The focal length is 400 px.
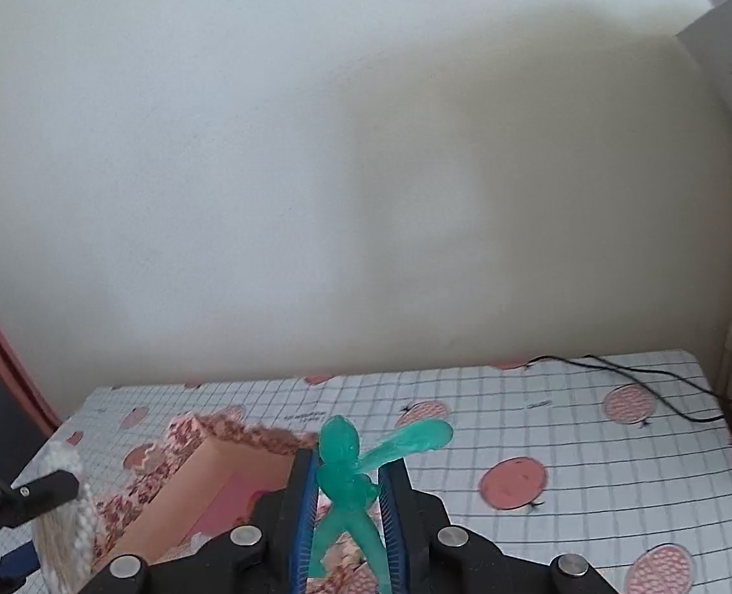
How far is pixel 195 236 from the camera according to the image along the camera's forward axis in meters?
0.627

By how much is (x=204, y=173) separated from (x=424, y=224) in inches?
13.47

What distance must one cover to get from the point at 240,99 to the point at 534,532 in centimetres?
62.2

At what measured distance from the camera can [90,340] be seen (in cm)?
89.8

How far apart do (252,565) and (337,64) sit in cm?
51.1

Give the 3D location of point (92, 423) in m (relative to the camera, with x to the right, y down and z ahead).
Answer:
(-0.619, 0.265, 0.714)

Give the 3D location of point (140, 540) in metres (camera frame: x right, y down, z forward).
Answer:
(-0.253, 0.264, 0.332)

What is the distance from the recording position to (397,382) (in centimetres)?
54.9

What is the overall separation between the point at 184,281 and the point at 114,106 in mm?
362

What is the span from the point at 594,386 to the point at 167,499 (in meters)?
0.531

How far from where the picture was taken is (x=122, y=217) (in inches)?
25.79

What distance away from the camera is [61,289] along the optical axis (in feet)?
2.747

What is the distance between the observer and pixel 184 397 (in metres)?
0.684

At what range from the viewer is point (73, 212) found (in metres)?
0.691

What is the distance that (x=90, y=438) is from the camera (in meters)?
0.657

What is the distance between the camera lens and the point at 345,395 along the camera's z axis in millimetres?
559

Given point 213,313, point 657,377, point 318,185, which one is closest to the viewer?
point 657,377

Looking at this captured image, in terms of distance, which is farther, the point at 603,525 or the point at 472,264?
the point at 472,264

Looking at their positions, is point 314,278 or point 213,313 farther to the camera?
point 213,313

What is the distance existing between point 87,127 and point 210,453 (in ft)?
2.109

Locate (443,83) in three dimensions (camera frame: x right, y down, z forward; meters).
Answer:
(0.093, -0.255, 0.418)

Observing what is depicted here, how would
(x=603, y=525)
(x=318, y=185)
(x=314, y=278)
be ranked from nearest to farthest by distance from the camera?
1. (x=603, y=525)
2. (x=318, y=185)
3. (x=314, y=278)

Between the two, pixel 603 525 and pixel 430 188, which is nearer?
pixel 603 525
